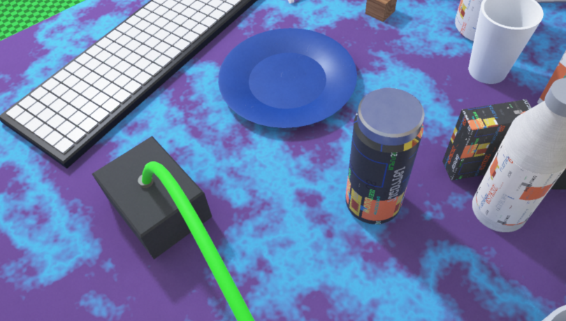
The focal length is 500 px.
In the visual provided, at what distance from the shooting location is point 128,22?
71.5 centimetres

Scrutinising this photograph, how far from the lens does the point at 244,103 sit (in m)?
0.623

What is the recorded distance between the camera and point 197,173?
22.72 inches

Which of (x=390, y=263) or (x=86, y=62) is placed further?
(x=86, y=62)

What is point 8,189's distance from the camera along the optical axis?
576mm

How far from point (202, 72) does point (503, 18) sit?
1.281 feet

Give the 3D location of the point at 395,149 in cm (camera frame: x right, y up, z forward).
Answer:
(9.5, 0.9, 41.9)

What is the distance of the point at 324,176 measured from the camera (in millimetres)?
567

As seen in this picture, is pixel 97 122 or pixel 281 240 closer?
pixel 281 240

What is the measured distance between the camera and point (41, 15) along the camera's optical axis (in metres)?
2.130

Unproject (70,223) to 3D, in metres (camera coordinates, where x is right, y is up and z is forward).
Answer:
(-0.235, -0.069, 0.546)

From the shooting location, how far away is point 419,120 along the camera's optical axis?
41.2cm

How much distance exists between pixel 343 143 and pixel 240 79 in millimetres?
164

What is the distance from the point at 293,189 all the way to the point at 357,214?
7.9cm

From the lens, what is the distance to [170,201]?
49.4cm

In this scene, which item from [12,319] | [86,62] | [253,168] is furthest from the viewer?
[86,62]

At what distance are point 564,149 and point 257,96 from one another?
0.357m
